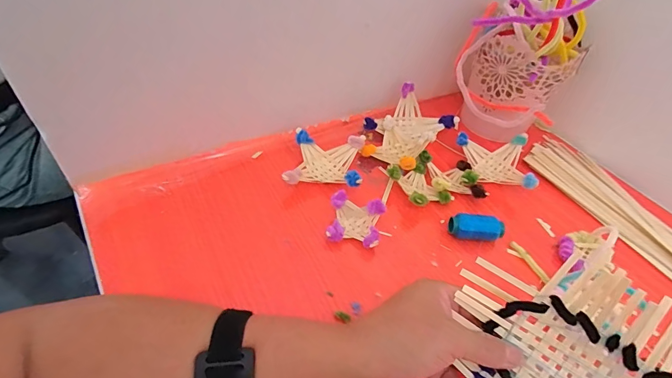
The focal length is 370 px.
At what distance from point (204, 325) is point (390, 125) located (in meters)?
0.338

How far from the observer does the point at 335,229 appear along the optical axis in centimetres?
37.8

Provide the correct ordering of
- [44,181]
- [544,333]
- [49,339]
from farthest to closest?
[44,181], [544,333], [49,339]

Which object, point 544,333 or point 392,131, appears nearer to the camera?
point 544,333

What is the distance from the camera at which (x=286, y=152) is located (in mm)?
482

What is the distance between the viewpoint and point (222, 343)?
9.55 inches

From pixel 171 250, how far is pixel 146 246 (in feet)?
0.081

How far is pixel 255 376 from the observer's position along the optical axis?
0.233 m

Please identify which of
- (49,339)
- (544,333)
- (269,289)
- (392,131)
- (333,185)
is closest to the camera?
(49,339)

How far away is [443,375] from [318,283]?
130 mm

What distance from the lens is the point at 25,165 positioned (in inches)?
25.48

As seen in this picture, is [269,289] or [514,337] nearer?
[514,337]

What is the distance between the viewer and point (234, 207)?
0.409m

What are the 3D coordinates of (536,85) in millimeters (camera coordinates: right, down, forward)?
(240, -123, 449)

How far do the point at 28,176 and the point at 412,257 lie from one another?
68.7 centimetres

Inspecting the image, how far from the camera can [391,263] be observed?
377 millimetres

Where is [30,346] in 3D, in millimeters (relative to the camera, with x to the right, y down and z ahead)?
(-182, 94, 224)

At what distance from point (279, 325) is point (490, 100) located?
0.392 m

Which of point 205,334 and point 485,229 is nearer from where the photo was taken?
point 205,334

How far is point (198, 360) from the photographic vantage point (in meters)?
0.232

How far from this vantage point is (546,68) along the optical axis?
43.2 cm

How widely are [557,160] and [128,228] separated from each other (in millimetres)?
515

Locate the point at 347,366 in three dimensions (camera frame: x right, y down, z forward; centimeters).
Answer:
(0.7, 11.2, 23.7)
